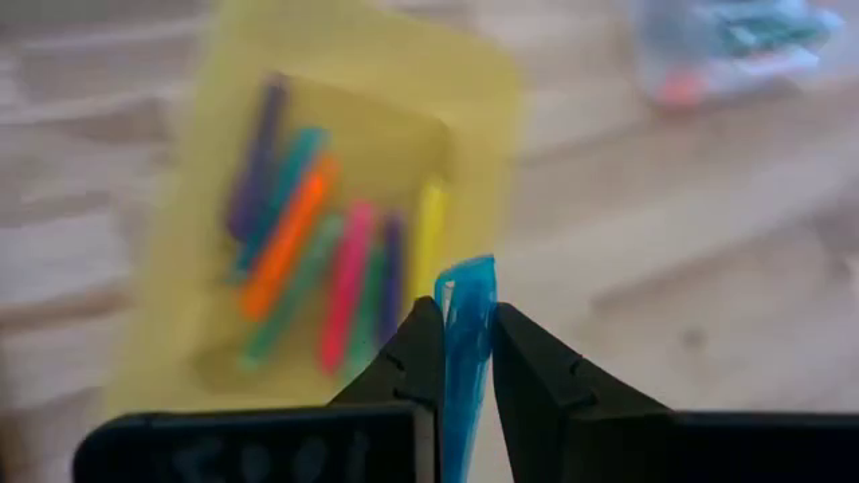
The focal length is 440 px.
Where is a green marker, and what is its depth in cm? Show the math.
Pixel: (326, 236)
Endpoints: (249, 368), (340, 217)
Size in the image = √((340 − 249)² + (368 − 217)²) = 176 px
True size ≈ 8.9 cm
Distance = focal length × true size ÷ size in the image = 440 × 8.9 ÷ 176 = 22.2 cm
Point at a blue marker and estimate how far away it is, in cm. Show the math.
Pixel: (302, 152)
Endpoints: (233, 271), (316, 127)
Size in the image = √((316 − 233)² + (271 − 127)²) = 166 px
True size ≈ 8.5 cm
Distance = focal length × true size ÷ size in the image = 440 × 8.5 ÷ 166 = 22.5 cm
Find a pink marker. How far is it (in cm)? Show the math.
Pixel: (350, 266)
Endpoints: (330, 372), (361, 203)
Size in the image = √((361 − 330)² + (372 − 203)²) = 172 px
True size ≈ 9.0 cm
Distance = focal length × true size ÷ size in the image = 440 × 9.0 ÷ 172 = 23.0 cm
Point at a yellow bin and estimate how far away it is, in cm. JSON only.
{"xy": [400, 82], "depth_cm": 24.5}
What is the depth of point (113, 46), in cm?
20.9
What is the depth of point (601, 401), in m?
0.061
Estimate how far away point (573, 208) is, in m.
0.267
